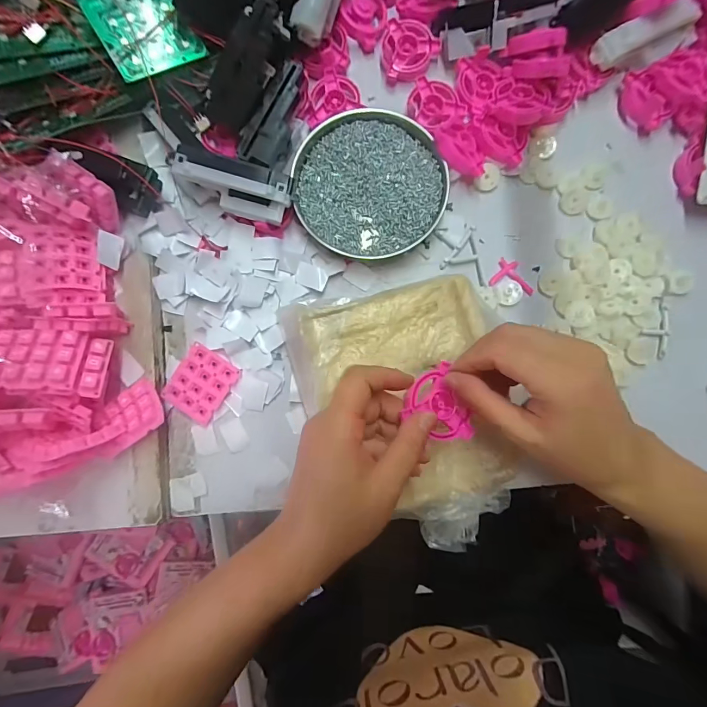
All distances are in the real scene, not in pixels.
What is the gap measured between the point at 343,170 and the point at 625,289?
277mm

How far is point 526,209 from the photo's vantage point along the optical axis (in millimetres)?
358

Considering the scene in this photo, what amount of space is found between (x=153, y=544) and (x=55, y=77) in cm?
94.6

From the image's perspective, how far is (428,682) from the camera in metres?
0.212

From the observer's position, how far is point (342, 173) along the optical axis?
0.355 meters

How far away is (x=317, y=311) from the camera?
1.066 ft

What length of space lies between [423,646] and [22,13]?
55.8cm

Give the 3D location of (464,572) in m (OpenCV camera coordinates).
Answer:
(0.111, 0.218, 0.379)

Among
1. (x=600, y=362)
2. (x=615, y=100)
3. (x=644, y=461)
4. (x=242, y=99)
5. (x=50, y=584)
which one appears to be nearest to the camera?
(x=600, y=362)

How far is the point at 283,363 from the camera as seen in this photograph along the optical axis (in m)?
0.352

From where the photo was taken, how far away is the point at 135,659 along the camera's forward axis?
253 millimetres

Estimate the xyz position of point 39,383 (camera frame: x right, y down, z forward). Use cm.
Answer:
(-22.6, 2.1, 27.5)

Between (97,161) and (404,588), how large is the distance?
0.476 meters

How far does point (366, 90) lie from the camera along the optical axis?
369 mm

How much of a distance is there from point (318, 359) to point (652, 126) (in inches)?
14.42

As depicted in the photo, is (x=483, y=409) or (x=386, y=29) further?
(x=386, y=29)

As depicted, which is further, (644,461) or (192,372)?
(192,372)

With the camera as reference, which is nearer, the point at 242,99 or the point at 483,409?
the point at 483,409

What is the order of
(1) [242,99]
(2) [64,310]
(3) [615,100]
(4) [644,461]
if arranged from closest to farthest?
1. (4) [644,461]
2. (2) [64,310]
3. (1) [242,99]
4. (3) [615,100]

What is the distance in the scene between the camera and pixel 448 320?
12.76 inches

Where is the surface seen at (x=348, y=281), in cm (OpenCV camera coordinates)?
(-0.4, -6.7, 35.5)

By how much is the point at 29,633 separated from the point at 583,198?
143.8cm

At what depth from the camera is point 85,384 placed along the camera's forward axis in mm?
286
